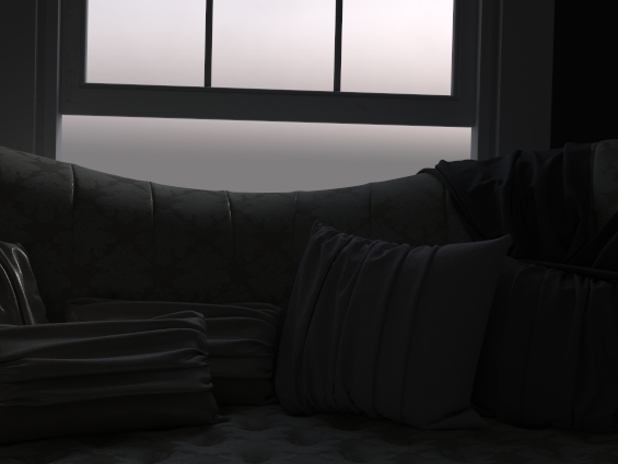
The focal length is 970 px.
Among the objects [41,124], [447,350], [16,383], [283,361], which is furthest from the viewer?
[41,124]

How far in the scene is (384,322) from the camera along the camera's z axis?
2.25m

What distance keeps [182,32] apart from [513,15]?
109 cm

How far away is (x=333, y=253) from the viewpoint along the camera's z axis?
2413 mm

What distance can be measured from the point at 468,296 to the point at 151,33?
151cm

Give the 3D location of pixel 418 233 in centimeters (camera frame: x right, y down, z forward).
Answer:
(29, 0, 260)

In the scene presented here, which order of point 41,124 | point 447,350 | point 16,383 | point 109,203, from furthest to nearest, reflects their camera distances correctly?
point 41,124 → point 109,203 → point 447,350 → point 16,383

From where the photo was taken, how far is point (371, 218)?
2642mm

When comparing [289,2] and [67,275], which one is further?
[289,2]

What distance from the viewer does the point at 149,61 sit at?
318 cm

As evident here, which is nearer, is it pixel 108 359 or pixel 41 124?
pixel 108 359

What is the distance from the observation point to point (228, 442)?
207cm

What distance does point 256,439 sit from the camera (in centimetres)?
208

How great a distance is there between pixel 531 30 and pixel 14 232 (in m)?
1.74

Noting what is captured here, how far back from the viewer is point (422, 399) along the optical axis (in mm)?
2182

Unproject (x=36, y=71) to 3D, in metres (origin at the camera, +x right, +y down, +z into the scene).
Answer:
(-0.85, -0.50, 3.07)

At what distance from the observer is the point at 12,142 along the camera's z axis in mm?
3057

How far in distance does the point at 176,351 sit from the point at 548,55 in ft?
5.55

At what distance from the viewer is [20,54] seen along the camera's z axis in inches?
120

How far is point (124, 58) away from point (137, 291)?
976 millimetres

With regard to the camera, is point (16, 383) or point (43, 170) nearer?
point (16, 383)

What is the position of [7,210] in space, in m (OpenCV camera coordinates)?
(-0.77, -0.06, 2.51)

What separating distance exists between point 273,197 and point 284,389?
59 centimetres
